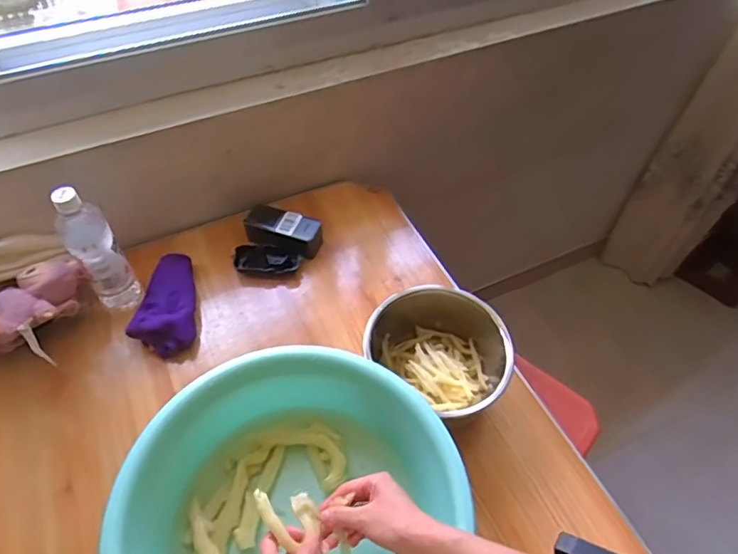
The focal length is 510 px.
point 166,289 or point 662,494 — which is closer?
point 166,289

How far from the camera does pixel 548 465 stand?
703 mm

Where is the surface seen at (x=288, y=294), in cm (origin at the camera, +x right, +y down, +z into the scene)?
(-13.6, 2.9, 86.1)

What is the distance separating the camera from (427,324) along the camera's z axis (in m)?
0.823

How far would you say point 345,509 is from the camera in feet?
1.760

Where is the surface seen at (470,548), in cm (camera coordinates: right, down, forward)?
(9.1, 24.6, 46.7)

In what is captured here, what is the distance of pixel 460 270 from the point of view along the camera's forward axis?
2167mm

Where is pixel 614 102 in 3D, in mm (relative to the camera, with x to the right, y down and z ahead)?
(722, -512, 1526)

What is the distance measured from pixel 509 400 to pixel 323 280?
0.357 metres

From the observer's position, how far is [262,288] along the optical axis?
0.870 meters

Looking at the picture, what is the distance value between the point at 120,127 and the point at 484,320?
2.019ft

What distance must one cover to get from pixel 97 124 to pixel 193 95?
149 millimetres

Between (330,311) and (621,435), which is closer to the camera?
(330,311)

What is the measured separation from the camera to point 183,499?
618 millimetres

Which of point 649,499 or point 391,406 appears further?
point 649,499

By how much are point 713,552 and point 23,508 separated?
2.000 metres

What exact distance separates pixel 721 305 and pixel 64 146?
2.137 m

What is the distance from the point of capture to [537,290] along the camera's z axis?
2.104m

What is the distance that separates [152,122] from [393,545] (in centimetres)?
68.1

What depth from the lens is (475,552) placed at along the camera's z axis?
0.463 m

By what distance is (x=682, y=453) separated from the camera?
70.62 inches

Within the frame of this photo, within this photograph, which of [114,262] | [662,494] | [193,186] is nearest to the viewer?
[114,262]

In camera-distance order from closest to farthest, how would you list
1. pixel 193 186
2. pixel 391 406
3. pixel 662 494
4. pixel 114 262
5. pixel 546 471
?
1. pixel 391 406
2. pixel 546 471
3. pixel 114 262
4. pixel 193 186
5. pixel 662 494
